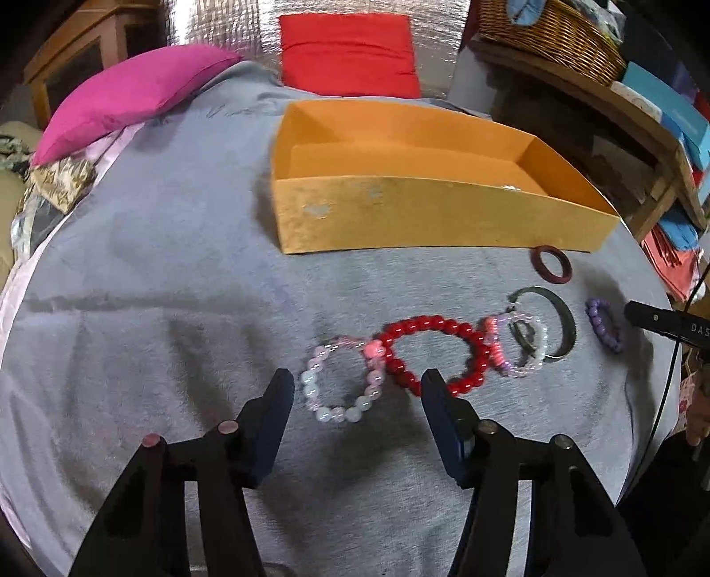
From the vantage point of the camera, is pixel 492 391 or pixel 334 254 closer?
pixel 492 391

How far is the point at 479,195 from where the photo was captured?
16.4 centimetres

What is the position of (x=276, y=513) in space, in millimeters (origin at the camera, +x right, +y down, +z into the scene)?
(-38, 102, 101)

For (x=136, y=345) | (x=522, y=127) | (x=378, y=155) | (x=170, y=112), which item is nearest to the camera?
(x=136, y=345)

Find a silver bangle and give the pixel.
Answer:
[564,323]

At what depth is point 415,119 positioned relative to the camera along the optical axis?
28.1 centimetres

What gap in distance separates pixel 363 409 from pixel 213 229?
0.188 meters

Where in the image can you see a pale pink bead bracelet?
(341,386)

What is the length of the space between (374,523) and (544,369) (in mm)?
145

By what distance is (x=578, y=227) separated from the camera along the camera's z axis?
0.646 feet

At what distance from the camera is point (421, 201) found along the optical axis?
165mm

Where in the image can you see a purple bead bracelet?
(605, 323)

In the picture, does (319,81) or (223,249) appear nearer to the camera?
(223,249)

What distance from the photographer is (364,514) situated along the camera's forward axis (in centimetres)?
10.5

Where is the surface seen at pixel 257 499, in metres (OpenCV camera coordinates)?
(-0.048, 0.096, 0.103)

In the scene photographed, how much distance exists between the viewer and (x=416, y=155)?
0.300m

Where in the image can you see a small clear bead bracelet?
(522, 344)

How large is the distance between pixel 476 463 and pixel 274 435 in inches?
2.55

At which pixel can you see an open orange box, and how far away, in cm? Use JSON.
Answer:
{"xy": [399, 218], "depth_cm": 17.6}

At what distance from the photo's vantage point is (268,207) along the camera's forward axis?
0.223m

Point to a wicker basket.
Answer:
(550, 35)

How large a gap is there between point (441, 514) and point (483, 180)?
1.102 ft

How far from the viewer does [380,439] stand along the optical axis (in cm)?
12.8
